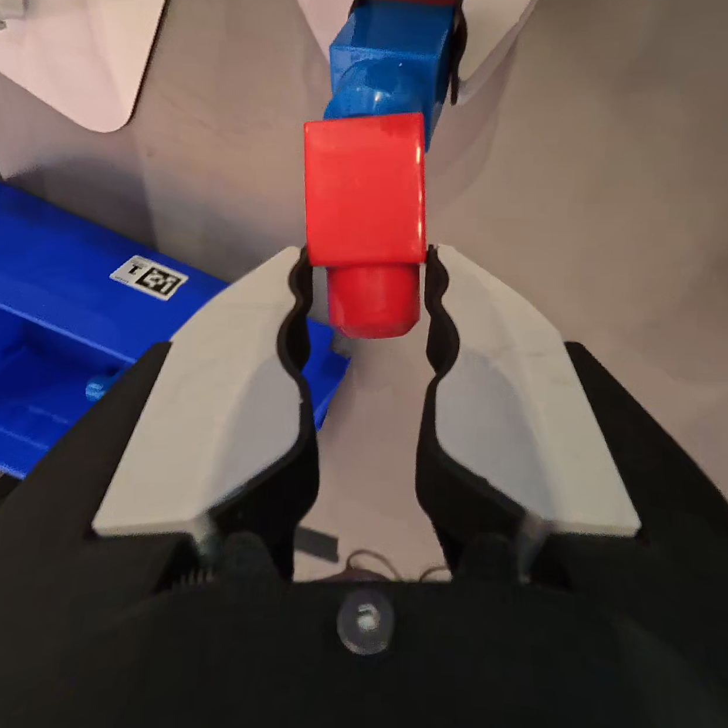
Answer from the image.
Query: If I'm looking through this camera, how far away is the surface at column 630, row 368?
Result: 31.3 centimeters
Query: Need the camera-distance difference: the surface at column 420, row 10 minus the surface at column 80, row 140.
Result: -15.5 centimeters
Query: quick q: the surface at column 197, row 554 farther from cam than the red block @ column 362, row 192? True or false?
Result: False
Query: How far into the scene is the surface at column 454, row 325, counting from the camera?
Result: 9.6 centimeters
